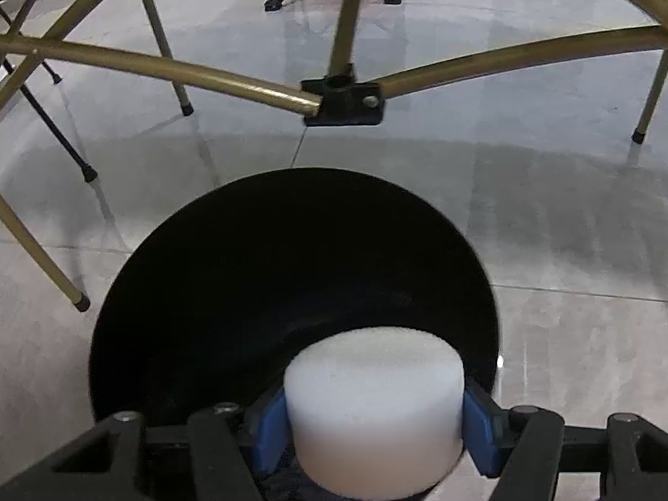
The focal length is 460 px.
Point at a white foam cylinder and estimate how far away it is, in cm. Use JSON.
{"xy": [373, 398], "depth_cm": 10.5}
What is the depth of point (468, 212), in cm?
60.0
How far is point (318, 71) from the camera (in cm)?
81.1
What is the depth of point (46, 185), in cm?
70.3
